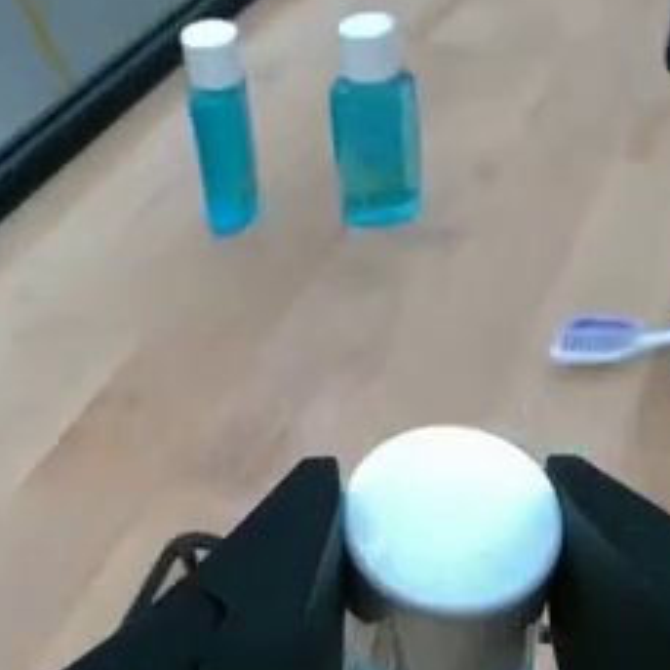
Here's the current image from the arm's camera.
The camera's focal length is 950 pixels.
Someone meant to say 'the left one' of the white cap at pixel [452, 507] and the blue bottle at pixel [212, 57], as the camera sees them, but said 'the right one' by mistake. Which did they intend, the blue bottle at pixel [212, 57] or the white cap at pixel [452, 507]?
The blue bottle.
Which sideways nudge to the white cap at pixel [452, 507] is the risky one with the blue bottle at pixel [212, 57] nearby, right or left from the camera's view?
Left.
